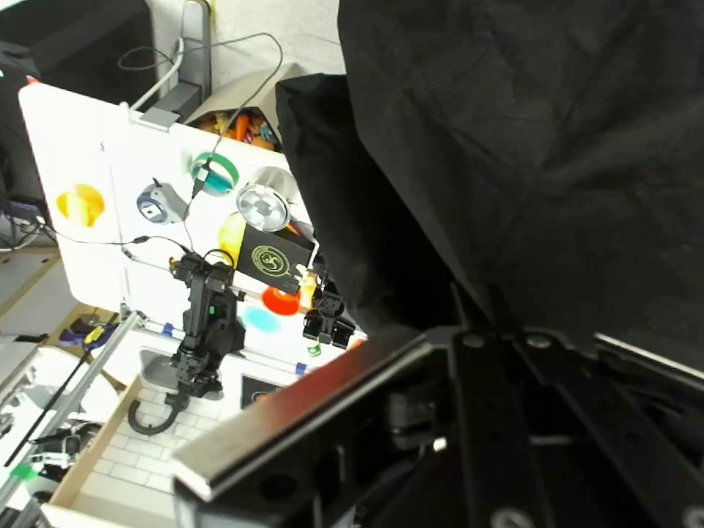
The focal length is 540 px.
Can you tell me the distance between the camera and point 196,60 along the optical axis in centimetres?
151.2

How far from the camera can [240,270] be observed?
1088 mm

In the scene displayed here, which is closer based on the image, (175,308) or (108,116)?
(108,116)

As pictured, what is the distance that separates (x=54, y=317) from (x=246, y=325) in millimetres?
770

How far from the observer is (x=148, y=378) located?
1395 millimetres

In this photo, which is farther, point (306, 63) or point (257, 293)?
point (306, 63)

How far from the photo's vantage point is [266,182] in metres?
0.948

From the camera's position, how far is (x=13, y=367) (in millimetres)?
1532

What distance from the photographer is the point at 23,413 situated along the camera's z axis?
4.786 ft

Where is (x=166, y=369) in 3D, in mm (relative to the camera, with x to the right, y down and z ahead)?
(-462, 263, 1377)

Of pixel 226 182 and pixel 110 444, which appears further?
pixel 110 444

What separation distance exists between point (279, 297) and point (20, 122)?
722 mm

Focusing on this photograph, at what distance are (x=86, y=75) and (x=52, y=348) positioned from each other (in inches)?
28.54

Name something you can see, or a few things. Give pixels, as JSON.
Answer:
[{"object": "bag", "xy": [577, 184]}]

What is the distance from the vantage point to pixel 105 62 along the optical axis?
1.374 meters

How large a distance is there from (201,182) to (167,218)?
0.117m

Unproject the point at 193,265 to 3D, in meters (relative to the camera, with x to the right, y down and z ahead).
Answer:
(-0.316, 0.002, 1.101)

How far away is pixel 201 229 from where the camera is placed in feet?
3.552
